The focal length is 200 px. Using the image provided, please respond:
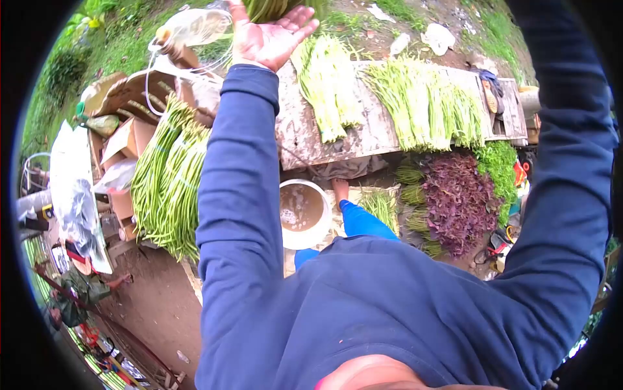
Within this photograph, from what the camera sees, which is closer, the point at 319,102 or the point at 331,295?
the point at 331,295

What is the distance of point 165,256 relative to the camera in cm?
114.1

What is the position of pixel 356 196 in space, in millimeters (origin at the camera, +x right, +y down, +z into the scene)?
(221, 23, 1286)

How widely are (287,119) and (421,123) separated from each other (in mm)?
595

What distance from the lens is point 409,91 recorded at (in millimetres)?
760

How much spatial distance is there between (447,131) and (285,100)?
0.812 meters

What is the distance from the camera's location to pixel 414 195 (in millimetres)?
1223

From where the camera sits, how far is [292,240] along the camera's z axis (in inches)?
43.11

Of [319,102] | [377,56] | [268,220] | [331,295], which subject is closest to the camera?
[331,295]

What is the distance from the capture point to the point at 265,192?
0.232m

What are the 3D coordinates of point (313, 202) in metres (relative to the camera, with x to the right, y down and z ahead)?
(-0.049, 0.057, 1.100)

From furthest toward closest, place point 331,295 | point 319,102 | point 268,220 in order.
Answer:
point 319,102 → point 268,220 → point 331,295

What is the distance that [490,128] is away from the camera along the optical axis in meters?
0.949

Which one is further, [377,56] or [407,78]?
[377,56]

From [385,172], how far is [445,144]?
19.78 inches

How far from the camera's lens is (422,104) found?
77.3 cm

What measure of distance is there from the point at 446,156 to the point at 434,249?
2.553 ft

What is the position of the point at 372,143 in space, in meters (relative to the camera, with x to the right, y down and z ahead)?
(0.231, -0.228, 0.895)

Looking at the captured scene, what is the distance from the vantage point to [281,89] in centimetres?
71.9

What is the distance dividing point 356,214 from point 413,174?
612 mm

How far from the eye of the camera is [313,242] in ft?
3.502

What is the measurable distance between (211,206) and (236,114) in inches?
4.42
